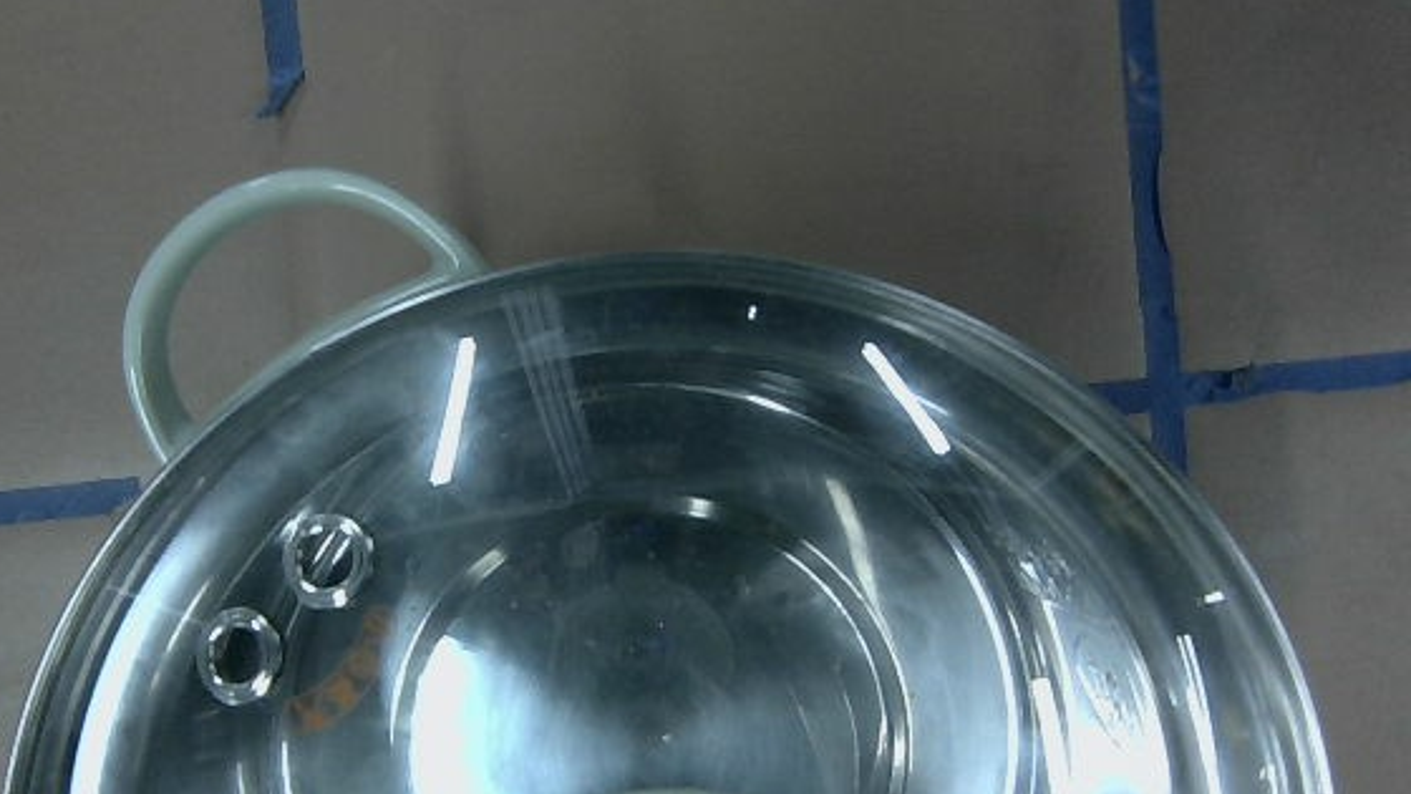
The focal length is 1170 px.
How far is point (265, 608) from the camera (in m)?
0.23
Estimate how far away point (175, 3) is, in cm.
32.9
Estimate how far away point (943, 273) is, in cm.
33.4
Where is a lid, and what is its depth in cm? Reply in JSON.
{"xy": [585, 530], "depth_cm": 29.2}
